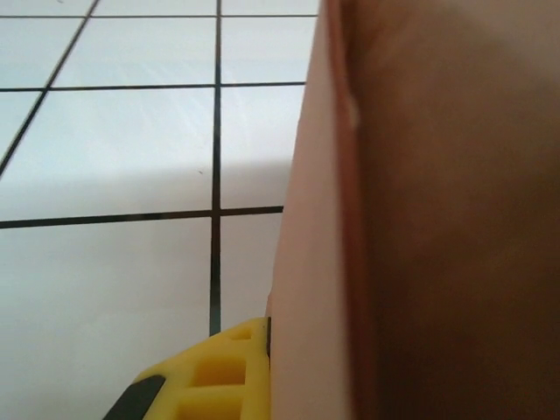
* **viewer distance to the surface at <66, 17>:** 26.2 cm.
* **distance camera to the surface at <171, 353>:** 11.1 cm.
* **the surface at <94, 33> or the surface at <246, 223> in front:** The surface at <246, 223>.
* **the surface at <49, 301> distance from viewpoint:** 12.0 cm.
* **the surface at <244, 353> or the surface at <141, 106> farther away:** The surface at <141, 106>.
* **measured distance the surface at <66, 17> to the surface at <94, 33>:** 4.0 cm.
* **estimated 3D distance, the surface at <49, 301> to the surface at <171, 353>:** 4.9 cm.
